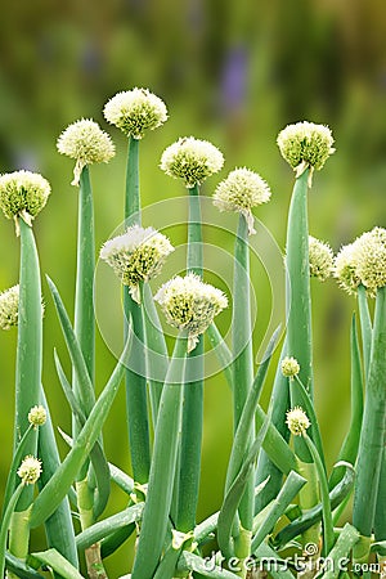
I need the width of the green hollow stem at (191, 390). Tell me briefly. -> roughly 0.012 m
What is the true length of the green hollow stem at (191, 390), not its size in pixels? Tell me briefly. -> Estimated 0.267 m.
